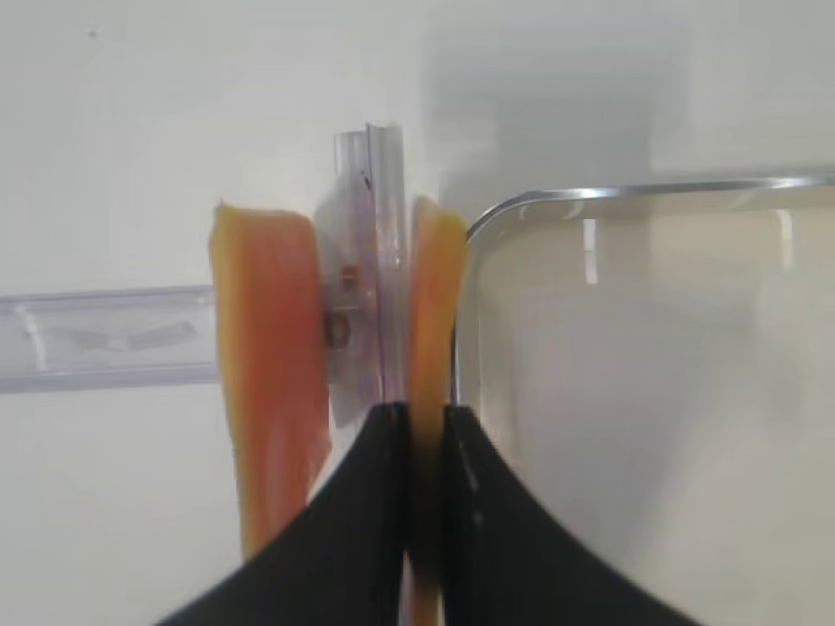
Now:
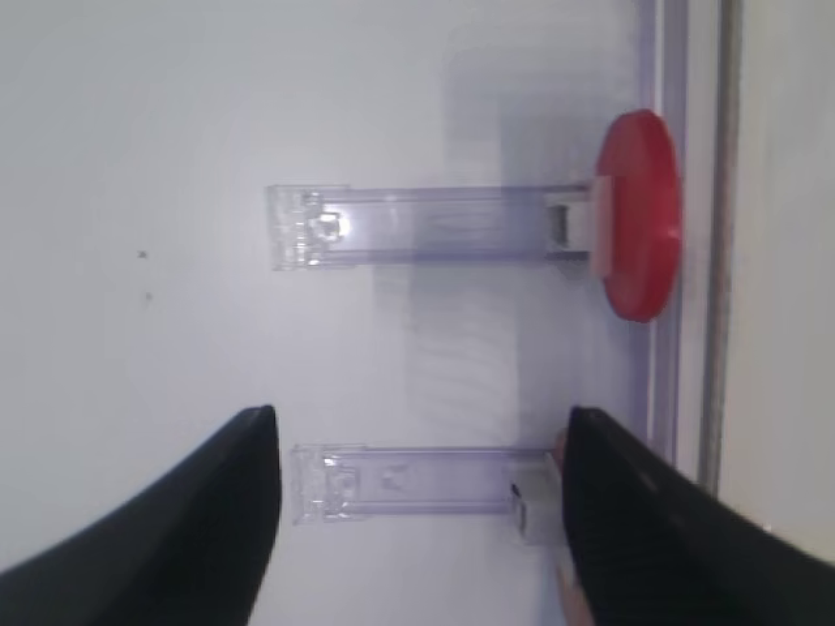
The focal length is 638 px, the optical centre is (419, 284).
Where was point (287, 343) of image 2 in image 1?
out of view
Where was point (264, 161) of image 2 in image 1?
out of view
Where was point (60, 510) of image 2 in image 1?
out of view
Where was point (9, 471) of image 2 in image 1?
out of view
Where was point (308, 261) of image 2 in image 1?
out of view
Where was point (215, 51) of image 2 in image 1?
out of view
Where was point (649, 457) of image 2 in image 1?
on the gripper
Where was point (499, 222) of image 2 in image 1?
out of view
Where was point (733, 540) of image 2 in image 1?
on the gripper
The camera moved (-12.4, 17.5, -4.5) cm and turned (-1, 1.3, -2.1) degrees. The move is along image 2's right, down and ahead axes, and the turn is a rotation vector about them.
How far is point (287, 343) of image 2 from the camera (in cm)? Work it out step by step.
Match in image 1: out of view, so can't triangulate
Depth ≈ 30.8 cm
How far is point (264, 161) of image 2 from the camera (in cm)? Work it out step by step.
Match in image 1: out of view, so can't triangulate
Depth ≈ 29.3 cm
